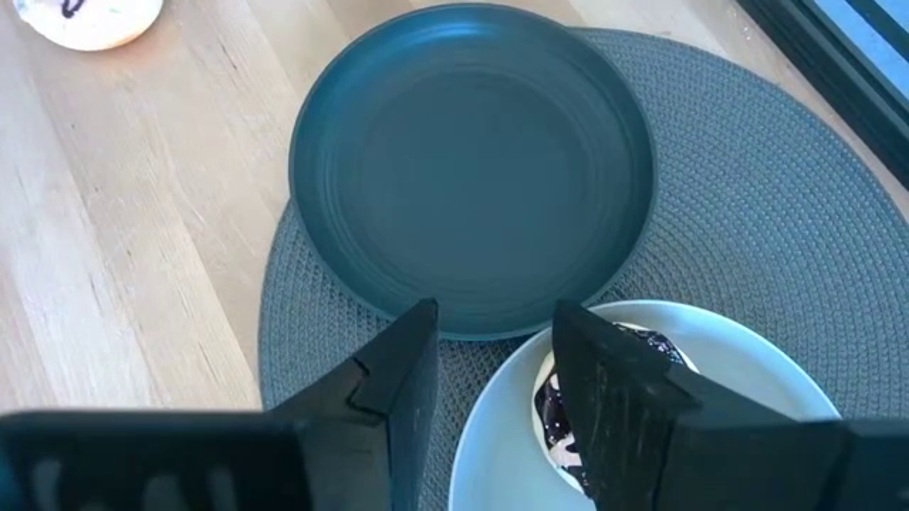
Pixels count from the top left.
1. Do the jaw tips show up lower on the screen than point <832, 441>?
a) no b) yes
a
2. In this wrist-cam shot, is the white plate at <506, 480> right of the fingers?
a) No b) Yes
b
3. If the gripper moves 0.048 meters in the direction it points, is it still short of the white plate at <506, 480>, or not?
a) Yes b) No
a
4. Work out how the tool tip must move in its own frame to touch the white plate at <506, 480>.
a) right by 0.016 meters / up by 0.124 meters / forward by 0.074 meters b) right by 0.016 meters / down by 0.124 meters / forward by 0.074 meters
b
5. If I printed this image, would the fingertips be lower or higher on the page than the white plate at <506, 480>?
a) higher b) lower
a
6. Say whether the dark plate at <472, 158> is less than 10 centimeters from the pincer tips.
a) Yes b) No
b
